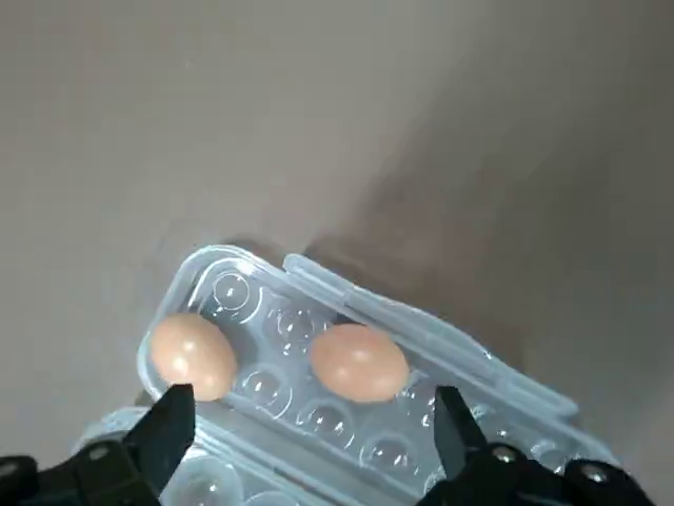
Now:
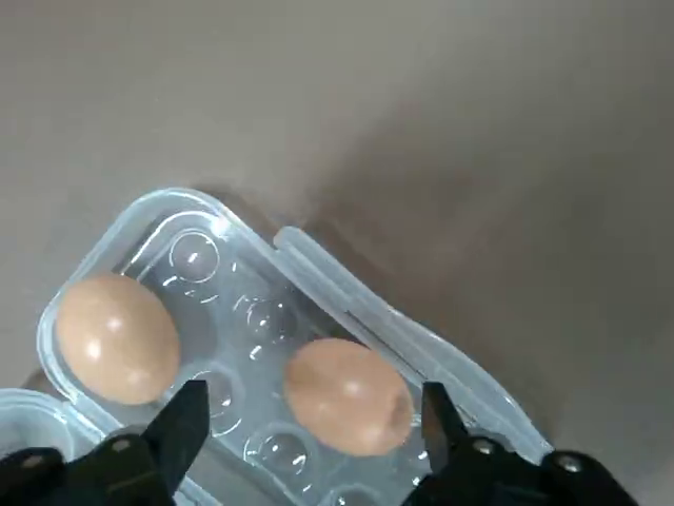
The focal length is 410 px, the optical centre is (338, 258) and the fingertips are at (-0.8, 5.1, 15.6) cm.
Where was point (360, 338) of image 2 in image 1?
[359, 321]
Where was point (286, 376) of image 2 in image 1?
[313, 361]
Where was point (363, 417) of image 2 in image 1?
[371, 373]
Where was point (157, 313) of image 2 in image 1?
[216, 334]
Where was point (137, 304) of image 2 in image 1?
[201, 330]
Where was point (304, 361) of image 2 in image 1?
[322, 344]
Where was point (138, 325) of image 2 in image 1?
[205, 344]
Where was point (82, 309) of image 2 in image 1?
[167, 340]
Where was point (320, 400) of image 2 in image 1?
[339, 369]
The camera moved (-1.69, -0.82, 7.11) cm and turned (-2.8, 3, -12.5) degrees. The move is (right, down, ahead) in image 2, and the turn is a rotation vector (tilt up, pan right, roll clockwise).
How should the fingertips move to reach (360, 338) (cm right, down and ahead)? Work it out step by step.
Match in image 1: (359, 321)
Lens distortion: small
Corrected for the turn = (359, 321) rotated by (2.8, -3, 12.5) degrees = (326, 301)
Disparity in y = 301 - 338 = -37 px
Pixels from centre = 301 - 258 = 43 px
Depth = (focal length · move down - pixels from centre · move ahead) / disparity = (410 · (-0.82) - 43 · 7.11) / (-37) = (-336.2 - 305.73) / (-37) = -641.93 / (-37) = 17.3 cm
Right of the camera = (x - centre x) · depth / focal length = (360 - 338) · 17.3 / 410 = 0.9 cm
Down from the camera = (y - centre y) · depth / focal length = (338 - 258) · 17.3 / 410 = 3.4 cm
Offset = (right, down, depth) - fingertips = (0.9, 3.4, 17.3) - (-0.8, 5.1, 15.6) = (1.7, -1.7, 1.7) cm
Between the fingers? no
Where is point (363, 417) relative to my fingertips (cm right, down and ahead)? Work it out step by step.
Match in image 1: (371, 373)
Lens distortion: small
Corrected for the turn = (371, 373) rotated by (2.8, -3, 12.5) degrees = (326, 354)
Disparity in y = 354 - 417 = -63 px
Pixels from centre = 354 - 258 = 96 px
Depth = (focal length · move down - pixels from centre · move ahead) / disparity = (410 · (-0.82) - 96 · 7.11) / (-63) = (-336.2 - 682.56) / (-63) = -1018.76 / (-63) = 16.2 cm
Right of the camera = (x - centre x) · depth / focal length = (363 - 338) · 16.2 / 410 = 1.0 cm
Down from the camera = (y - centre y) · depth / focal length = (417 - 258) · 16.2 / 410 = 6.3 cm
Offset = (right, down, depth) - fingertips = (1.0, 6.3, 16.2) - (-0.8, 5.1, 15.6) = (1.8, 1.2, 0.6) cm
Between the fingers? maybe
